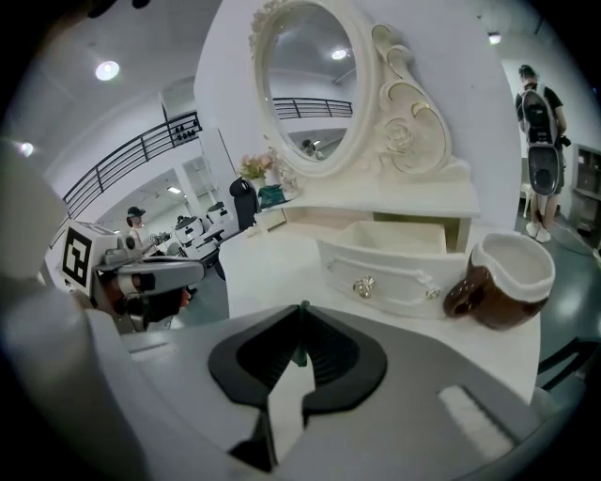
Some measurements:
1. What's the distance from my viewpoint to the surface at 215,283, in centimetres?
196.4
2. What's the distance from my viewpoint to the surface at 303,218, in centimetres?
59.5
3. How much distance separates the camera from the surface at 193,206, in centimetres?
270.5
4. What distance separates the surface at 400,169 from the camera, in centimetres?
24.1
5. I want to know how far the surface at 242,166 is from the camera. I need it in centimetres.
62.5
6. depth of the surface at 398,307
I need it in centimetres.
12.7
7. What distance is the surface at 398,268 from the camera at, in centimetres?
11.5
